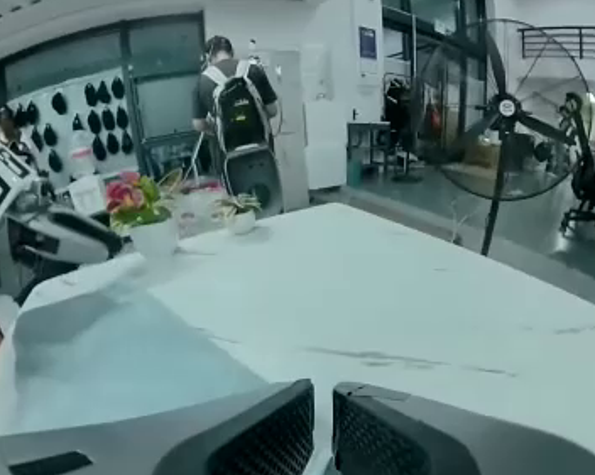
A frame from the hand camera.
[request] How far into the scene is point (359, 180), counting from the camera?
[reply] around 316.1 cm
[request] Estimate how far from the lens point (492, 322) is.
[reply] around 21.4 cm
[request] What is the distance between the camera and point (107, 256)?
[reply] around 27.0 cm
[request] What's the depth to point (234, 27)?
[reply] around 248.2 cm
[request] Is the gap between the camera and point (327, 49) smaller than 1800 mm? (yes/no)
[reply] no
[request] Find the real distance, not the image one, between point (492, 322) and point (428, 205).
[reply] around 222.4 cm
